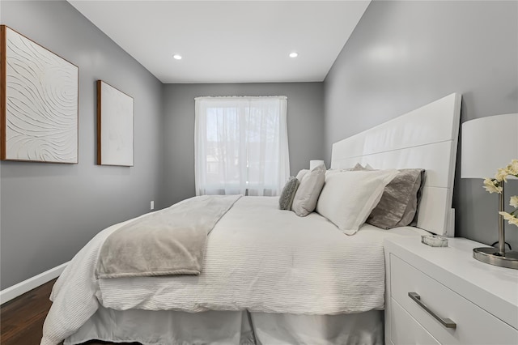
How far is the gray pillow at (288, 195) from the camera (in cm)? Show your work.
Opposite edges: (294, 177), (283, 210)
Physical span ≈ 31.0 cm
Apparent span = √((294 - 283)² + (210 - 177)²) = 35 px
Focal length ≈ 250 px
Depth = focal length · physical span / apparent span = 250 · 31.0 / 35 = 221.4 cm
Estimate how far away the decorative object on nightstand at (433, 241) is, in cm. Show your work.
Opposite edges: (421, 240), (448, 242)
Physical span ≈ 12.0 cm
Apparent span = √((448 - 421)² + (242 - 240)²) = 27 px
Depth = focal length · physical span / apparent span = 250 · 12.0 / 27 = 111.1 cm
